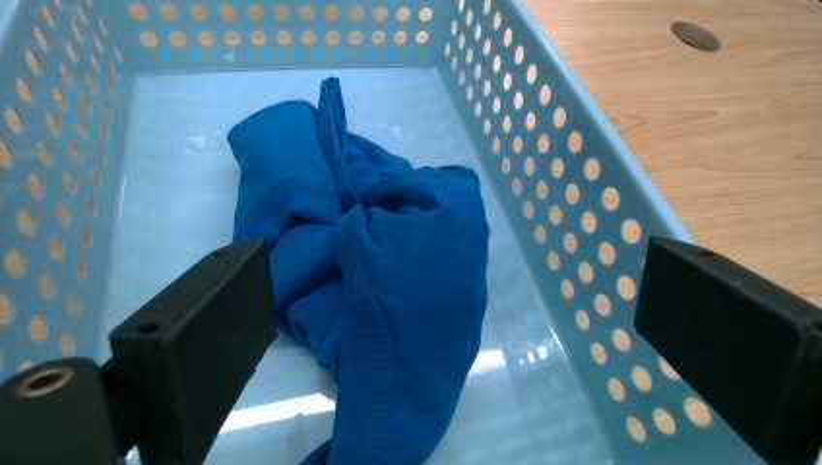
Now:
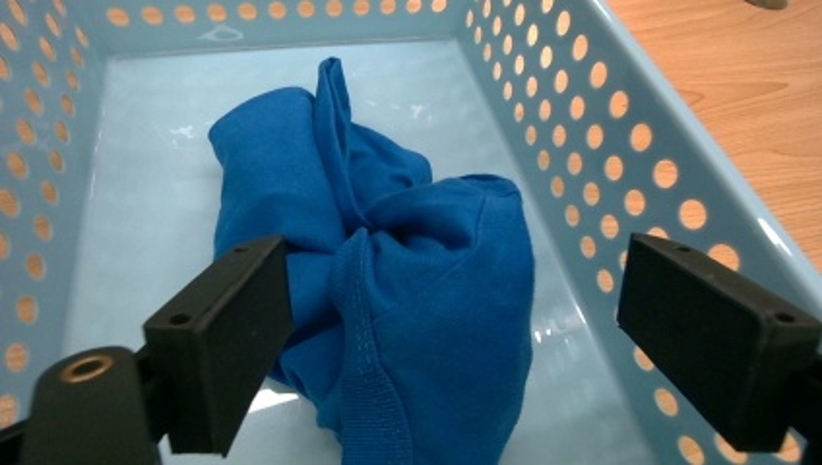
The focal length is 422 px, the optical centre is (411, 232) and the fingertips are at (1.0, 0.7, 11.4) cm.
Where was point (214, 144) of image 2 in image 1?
[232, 144]
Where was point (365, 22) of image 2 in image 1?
[359, 50]
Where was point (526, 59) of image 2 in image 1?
[492, 83]
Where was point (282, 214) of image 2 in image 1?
[295, 193]
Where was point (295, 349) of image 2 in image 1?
[301, 301]
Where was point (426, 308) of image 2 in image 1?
[406, 249]
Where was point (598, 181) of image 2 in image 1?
[546, 179]
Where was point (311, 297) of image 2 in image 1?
[316, 256]
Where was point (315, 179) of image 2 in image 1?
[319, 168]
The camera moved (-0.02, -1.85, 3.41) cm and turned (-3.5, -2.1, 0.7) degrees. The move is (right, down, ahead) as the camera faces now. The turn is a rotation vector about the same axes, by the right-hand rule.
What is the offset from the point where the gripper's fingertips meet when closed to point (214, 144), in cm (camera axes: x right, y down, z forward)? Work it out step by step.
Match in image 1: (232, 144)
Lens distortion: small
Without the rotation = (232, 144) rotated by (3.5, 2.1, -0.7) degrees = (246, 120)
Disparity in x = 246 − 214 = 32 px
Pixels from centre = 246 − 411 = -165 px
Depth = (focal length × move right − pixels from centre × move ahead) / disparity = (422 × (-0.02) − (-165) × 3.41) / 32 = (-8.44 − (-562.65)) / 32 = 554.21 / 32 = 17.3 cm
Right of the camera = (x − centre x) × depth / focal length = (214 − 411) × 17.3 / 422 = -8.1 cm
Down from the camera = (y − centre y) × depth / focal length = (144 − 232) × 17.3 / 422 = -3.6 cm
From the fingertips = (right, down, depth) − fingertips = (-8.1, -3.6, 17.3) − (1.0, 0.7, 11.4) = (-9.1, -4.3, 5.9) cm
Between the fingers? no
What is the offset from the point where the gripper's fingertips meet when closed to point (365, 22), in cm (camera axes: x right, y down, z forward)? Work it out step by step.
Match in image 1: (359, 50)
Lens distortion: small
Without the rotation = (359, 50) rotated by (3.5, 2.1, -0.7) degrees = (371, 20)
Disparity in x = 371 − 365 = 6 px, too small to triangulate
Depth by eye ≈ 23.5 cm
Right of the camera = (x − centre x) × depth / focal length = (365 − 411) × 23.5 / 422 = -2.6 cm
Down from the camera = (y − centre y) × depth / focal length = (22 − 232) × 23.5 / 422 = -11.7 cm
From the fingertips = (right, down, depth) − fingertips = (-2.6, -11.7, 23.5) − (1.0, 0.7, 11.4) = (-3.6, -12.4, 12.1) cm
Between the fingers? no
